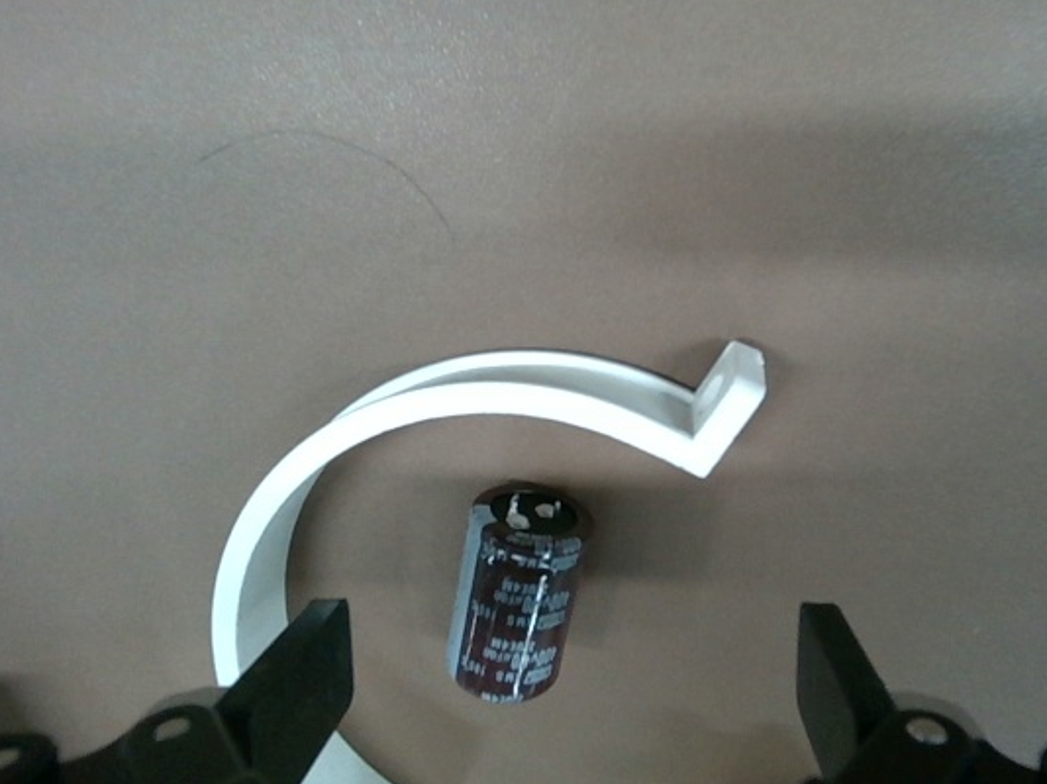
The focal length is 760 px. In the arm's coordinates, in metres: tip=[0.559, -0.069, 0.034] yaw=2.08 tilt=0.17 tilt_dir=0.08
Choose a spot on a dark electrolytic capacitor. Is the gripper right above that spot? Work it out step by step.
Dark electrolytic capacitor: pixel (526, 530)
Where the gripper would land: (585, 590)
Offset right in the picture ~ -0.013 m
Offset up in the picture ~ 0.018 m
Picture right, in the arm's axes = (cos(yaw), sin(yaw)) = (cos(2.08), sin(2.08)) = (-0.487, 0.873)
Picture up, in the arm's axes = (-sin(yaw), cos(yaw)) = (-0.873, -0.487)
Move = offset right * picture right + offset up * picture up = -0.013 * (-0.487, 0.873) + 0.018 * (-0.873, -0.487) = (-0.009, -0.020) m
New position = tip + move = (0.559, -0.069) + (-0.009, -0.020) = (0.550, -0.089) m
Length of the move = sqrt((-0.009)**2 + (-0.020)**2) = 0.022 m
Lined up (within 0.02 m)? 0.022 >= 0.02, so no
